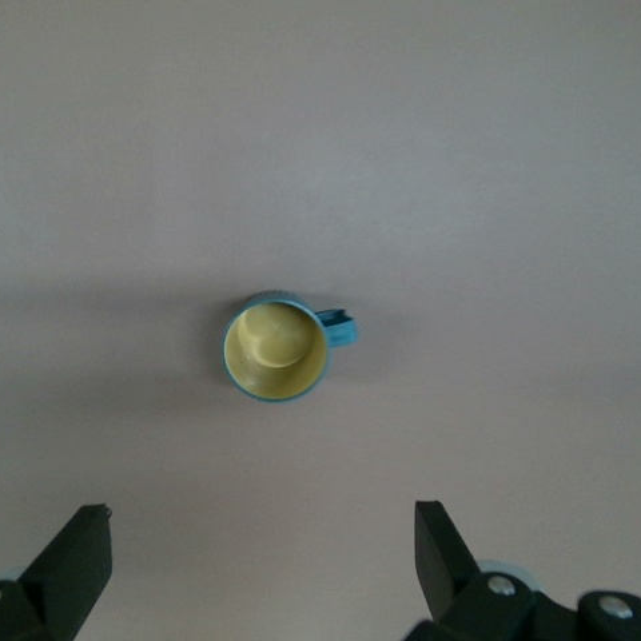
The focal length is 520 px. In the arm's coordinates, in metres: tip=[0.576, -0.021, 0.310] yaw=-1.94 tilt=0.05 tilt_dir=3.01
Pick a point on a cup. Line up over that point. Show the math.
Cup: at (277, 341)
Where the gripper would land: (277, 332)
Gap right in the picture ≈ -0.001 m
Gap up in the picture ≈ -0.008 m
Picture right, in the arm's axes = (cos(yaw), sin(yaw)) = (cos(-1.94), sin(-1.94)) = (-0.361, -0.933)
Picture up, in the arm's axes = (-sin(yaw), cos(yaw)) = (0.933, -0.361)
Move = gap right × picture right + gap up × picture up = -0.001 × (-0.361, -0.933) + (-0.008) × (0.933, -0.361) = (-0.007, 0.004) m
Goal = tip + move = (0.576, -0.021) + (-0.007, 0.004) = (0.569, -0.017) m
Length of the move = √((-0.007)² + 0.004²) = 0.008 m
Already lined up (within 0.02 m)? 0.008 < 0.02, so yes
